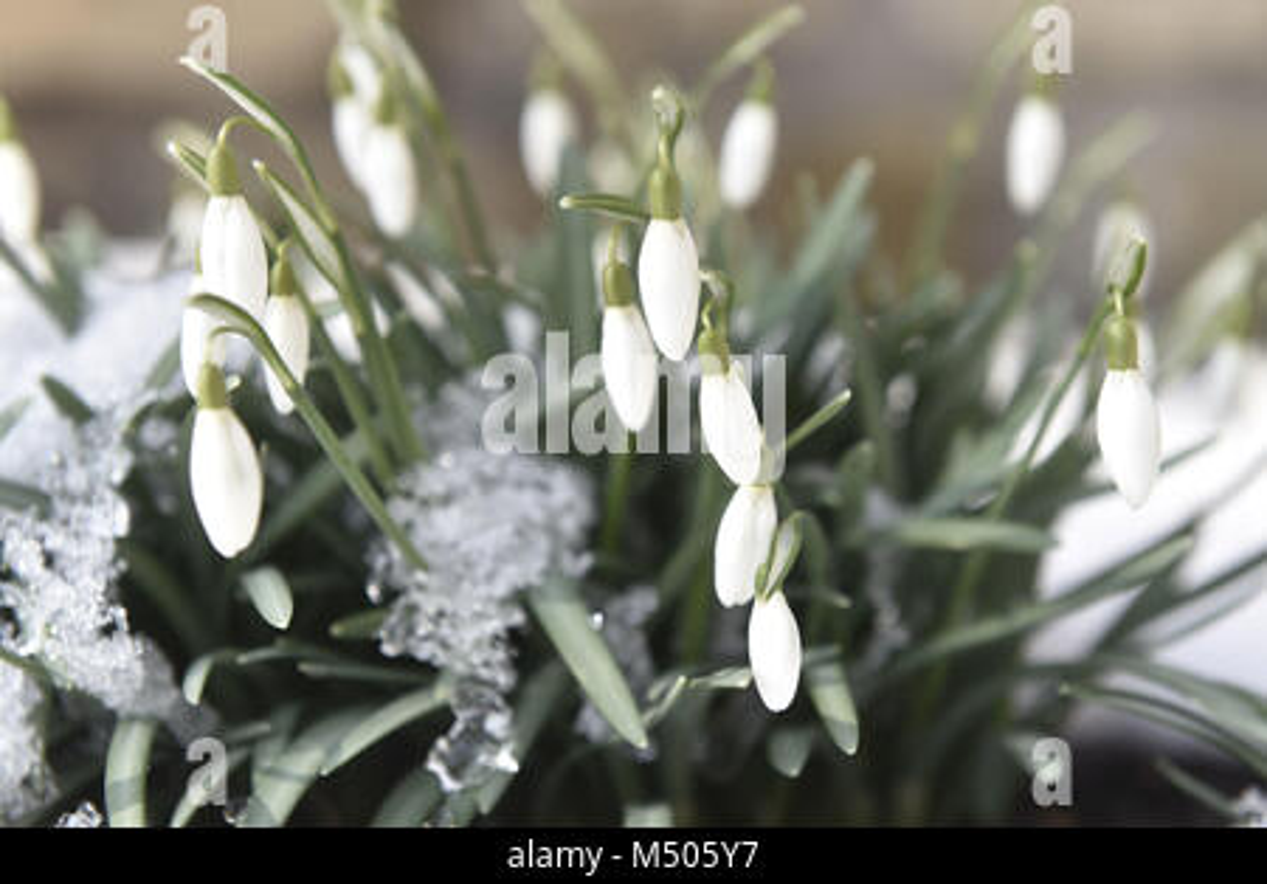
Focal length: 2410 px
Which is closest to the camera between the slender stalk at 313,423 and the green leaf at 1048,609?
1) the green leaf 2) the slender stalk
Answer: 2)
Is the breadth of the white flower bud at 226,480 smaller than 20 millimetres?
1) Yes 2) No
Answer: 1)
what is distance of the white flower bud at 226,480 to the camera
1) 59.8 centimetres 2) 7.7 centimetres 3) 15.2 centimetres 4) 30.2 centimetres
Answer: 4)
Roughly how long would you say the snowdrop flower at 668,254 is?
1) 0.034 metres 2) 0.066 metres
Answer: 1)
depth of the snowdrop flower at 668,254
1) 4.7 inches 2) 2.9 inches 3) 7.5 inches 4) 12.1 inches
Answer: 4)
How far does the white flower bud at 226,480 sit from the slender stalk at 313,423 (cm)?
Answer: 2.2 centimetres
